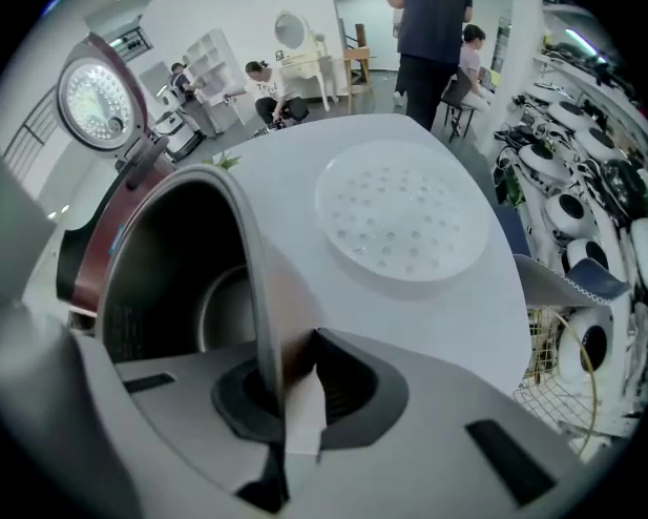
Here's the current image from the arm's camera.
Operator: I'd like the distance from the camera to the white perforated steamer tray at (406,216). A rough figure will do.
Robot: It's 20 cm away.
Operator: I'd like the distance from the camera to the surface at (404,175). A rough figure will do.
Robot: It's 23 cm away.
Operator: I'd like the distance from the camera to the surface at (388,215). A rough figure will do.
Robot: It's 21 cm away.
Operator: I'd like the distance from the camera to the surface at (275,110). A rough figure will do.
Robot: It's 147 cm away.
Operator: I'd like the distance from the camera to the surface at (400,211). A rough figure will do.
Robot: It's 21 cm away.
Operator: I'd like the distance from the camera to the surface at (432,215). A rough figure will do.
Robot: It's 20 cm away.
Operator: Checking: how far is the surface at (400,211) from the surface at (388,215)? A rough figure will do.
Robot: Somewhere around 2 cm.
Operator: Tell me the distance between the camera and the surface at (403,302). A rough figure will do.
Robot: 17 cm, roughly.
